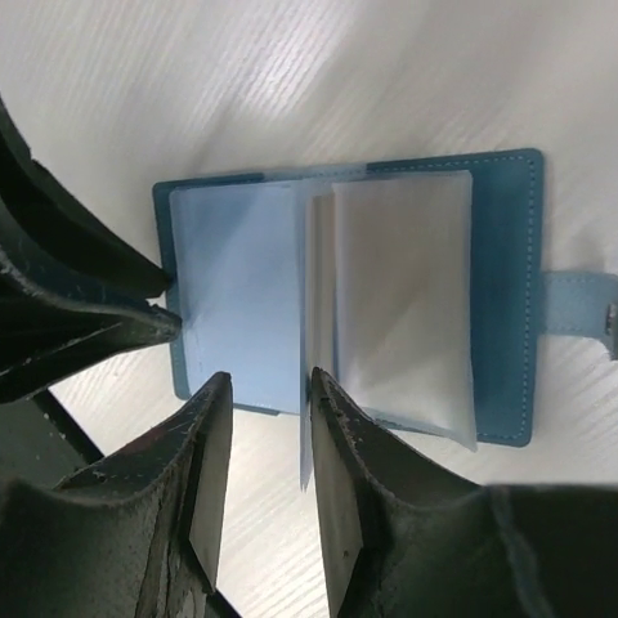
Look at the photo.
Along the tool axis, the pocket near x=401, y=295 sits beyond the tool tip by 0.045 meters.
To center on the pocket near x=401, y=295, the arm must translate right.
